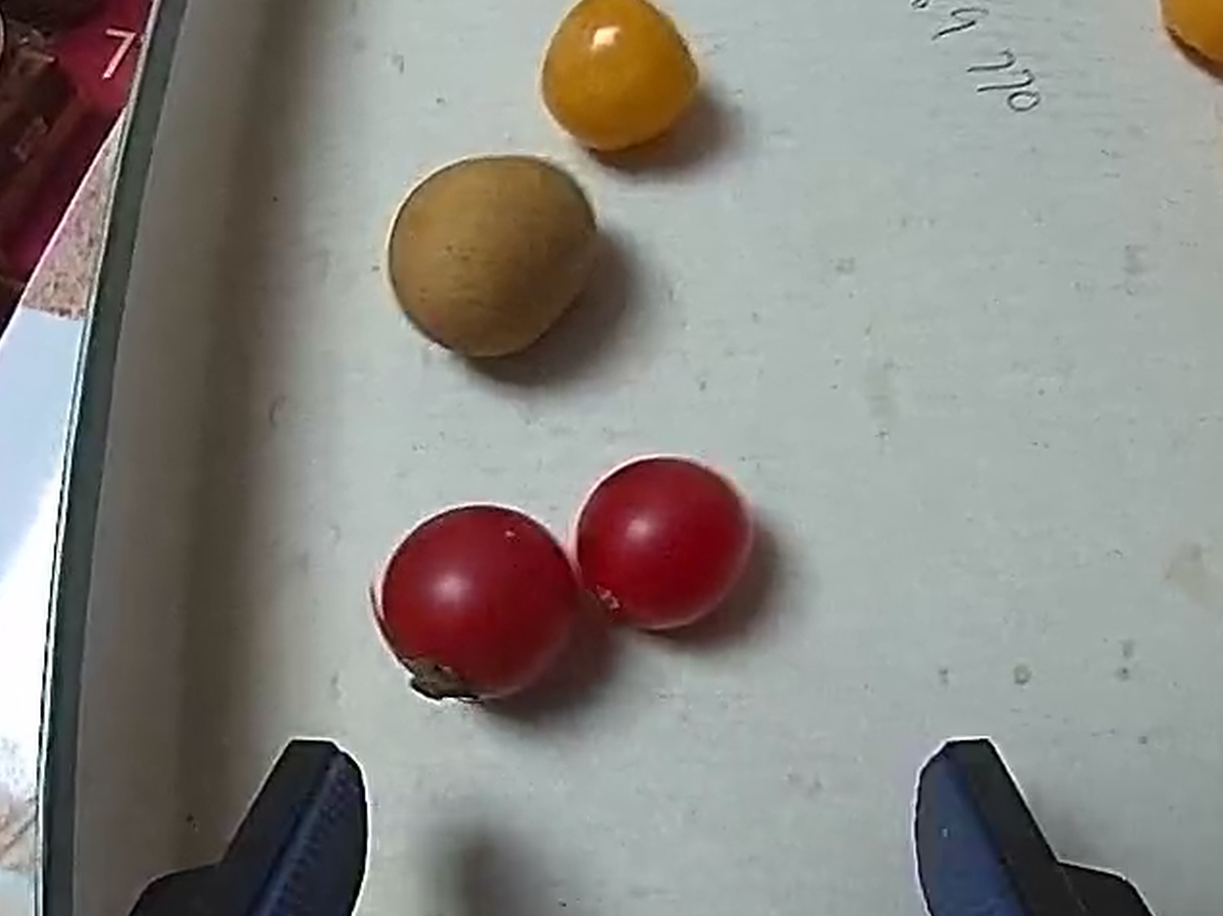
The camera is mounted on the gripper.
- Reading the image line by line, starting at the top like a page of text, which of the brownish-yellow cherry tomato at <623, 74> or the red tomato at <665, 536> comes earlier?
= the brownish-yellow cherry tomato
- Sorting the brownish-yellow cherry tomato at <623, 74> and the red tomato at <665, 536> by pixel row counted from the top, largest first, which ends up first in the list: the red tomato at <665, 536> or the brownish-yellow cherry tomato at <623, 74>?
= the red tomato
